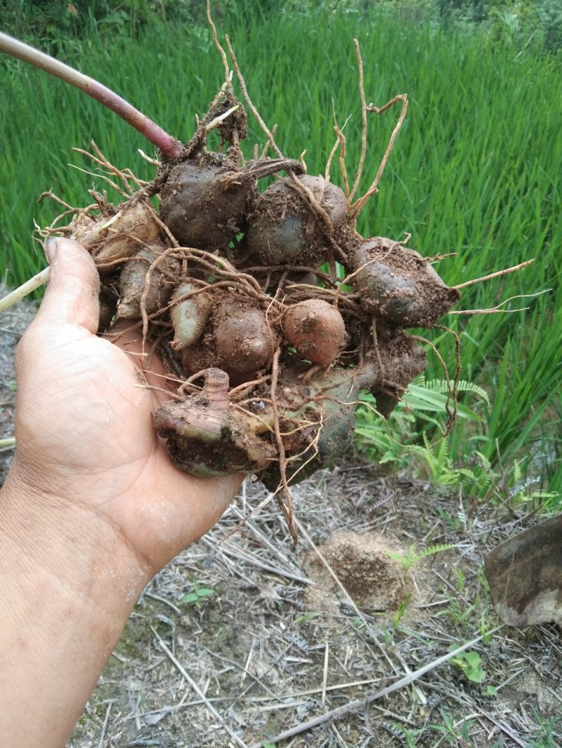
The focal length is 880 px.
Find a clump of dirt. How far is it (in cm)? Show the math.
Location: (360, 570)
Opposite edges: (309, 553), (409, 588)
Span in pixels = sqrt((409 - 309)^2 + (588 - 553)^2) = 106 px
True span: about 16.0 cm
Distance = focal length * true span / span in pixels = 880 * 16.0 / 106 = 132.8 cm
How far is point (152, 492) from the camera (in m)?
1.004
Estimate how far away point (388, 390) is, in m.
1.123
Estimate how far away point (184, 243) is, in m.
1.106
